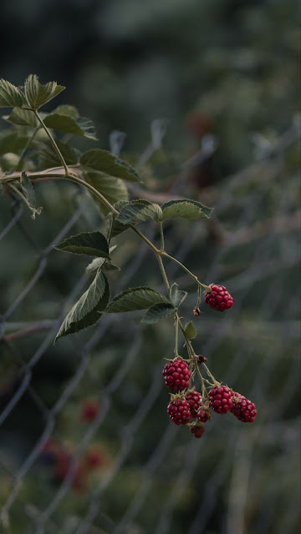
The red raspberry located at (176, 375) is approximately 1.7 centimetres in width.
